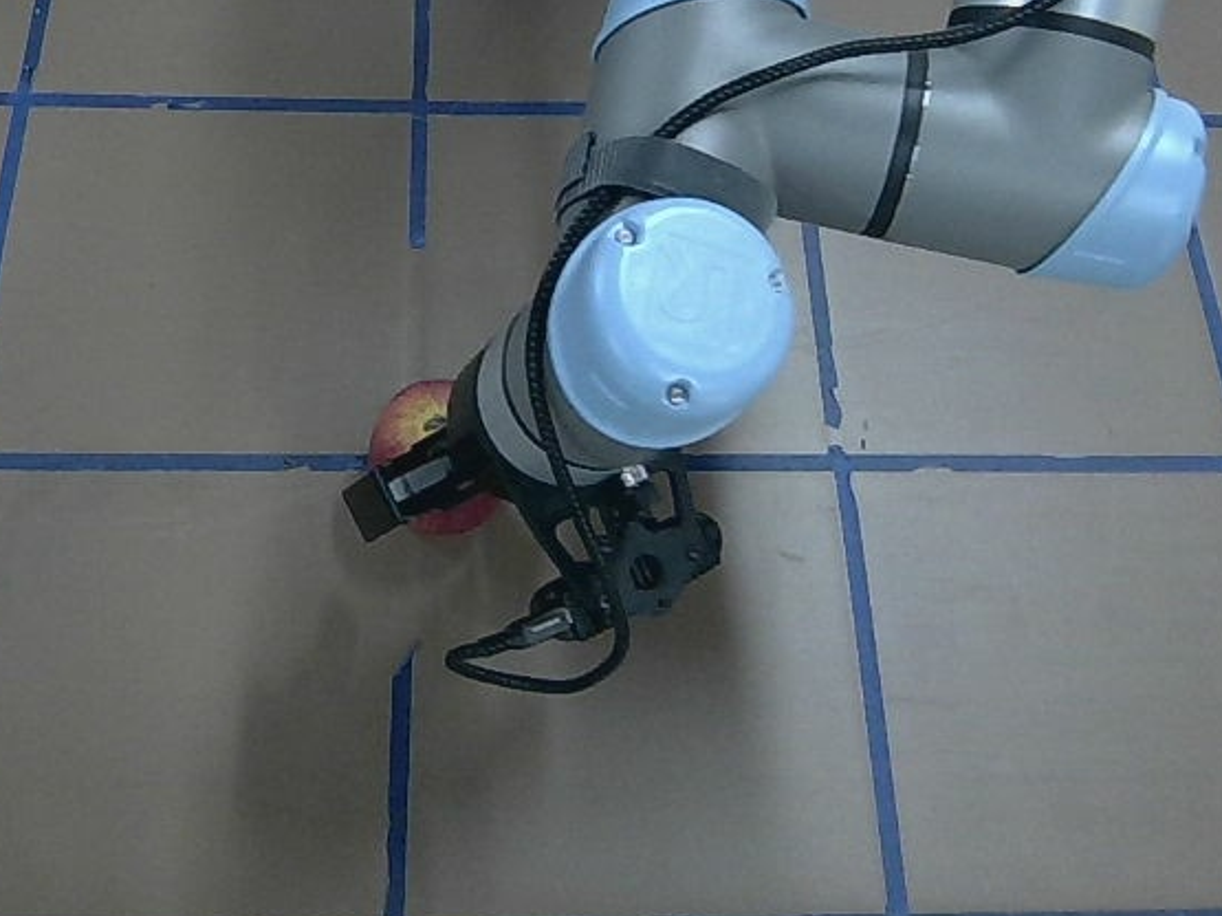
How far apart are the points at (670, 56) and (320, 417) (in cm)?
39.1
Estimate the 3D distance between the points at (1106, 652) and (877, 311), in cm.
22.5
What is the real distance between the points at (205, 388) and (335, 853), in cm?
26.2
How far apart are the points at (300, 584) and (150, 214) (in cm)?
25.4
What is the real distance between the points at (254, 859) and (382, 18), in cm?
51.4
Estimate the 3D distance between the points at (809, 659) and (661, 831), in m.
0.118
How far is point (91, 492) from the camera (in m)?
0.836
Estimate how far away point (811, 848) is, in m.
0.765
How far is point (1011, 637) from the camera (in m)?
0.824
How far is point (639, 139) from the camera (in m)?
0.537
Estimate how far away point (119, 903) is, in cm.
73.6
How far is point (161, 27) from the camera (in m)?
0.995
